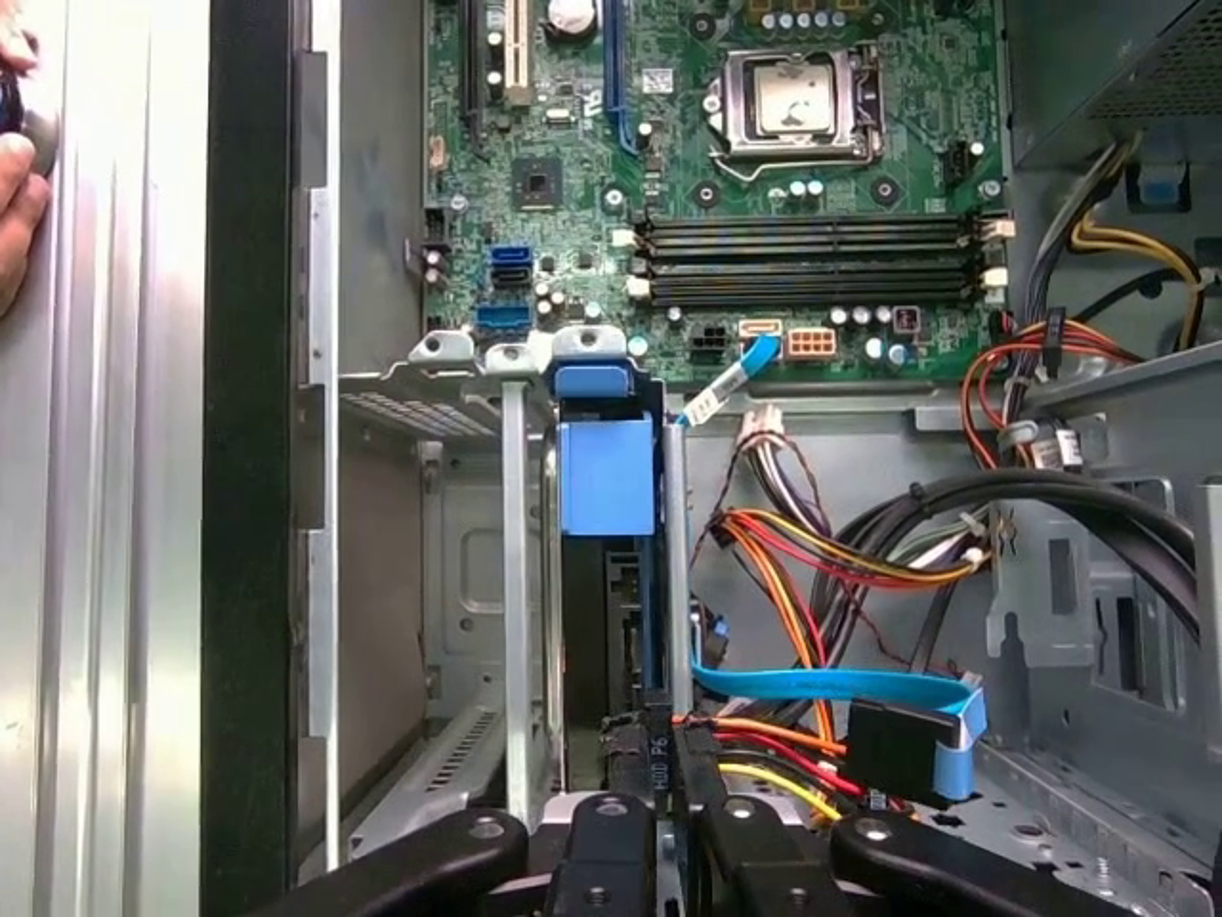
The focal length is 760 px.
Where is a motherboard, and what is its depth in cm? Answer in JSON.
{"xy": [707, 176], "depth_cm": 32.5}
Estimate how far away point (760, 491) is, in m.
0.320
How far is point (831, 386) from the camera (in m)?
0.321
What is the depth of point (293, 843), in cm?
15.9
